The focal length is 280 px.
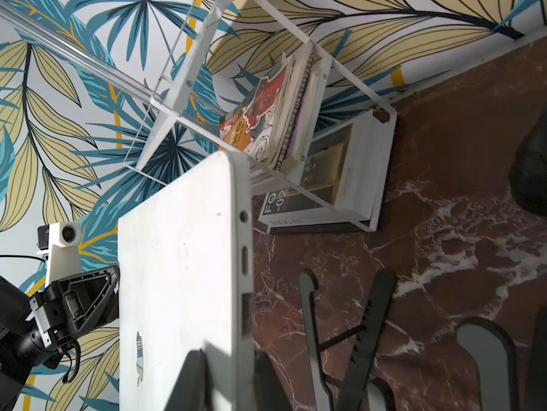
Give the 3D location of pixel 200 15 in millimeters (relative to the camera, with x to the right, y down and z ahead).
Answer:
(-142, -340, 524)

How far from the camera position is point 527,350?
29.9 centimetres

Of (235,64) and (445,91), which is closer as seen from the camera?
(445,91)

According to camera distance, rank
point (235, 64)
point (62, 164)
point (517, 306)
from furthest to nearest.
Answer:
point (62, 164), point (235, 64), point (517, 306)

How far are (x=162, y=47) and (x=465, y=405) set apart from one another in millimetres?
753

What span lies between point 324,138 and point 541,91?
0.292 m

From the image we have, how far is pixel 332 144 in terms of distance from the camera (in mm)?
557

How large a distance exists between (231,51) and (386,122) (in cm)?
33.1

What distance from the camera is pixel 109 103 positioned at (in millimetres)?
737

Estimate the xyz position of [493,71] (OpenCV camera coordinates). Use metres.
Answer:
(0.287, -0.167, 0.432)

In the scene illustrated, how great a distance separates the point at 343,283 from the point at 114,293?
34.4cm

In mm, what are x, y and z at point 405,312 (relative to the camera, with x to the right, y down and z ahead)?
(162, 125, 392)

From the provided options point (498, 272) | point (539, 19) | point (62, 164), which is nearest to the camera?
point (498, 272)

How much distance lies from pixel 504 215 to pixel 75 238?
51.8 cm

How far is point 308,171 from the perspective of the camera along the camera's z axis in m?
0.594

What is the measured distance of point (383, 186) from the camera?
0.479 metres

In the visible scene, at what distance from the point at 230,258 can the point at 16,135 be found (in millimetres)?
829

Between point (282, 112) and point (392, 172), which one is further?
point (392, 172)

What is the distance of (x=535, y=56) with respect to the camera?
39.8 centimetres

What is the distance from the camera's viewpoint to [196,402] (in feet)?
0.228

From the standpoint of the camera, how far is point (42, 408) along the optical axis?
597 millimetres

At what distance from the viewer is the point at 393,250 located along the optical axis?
438mm

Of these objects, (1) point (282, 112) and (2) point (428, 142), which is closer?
(1) point (282, 112)
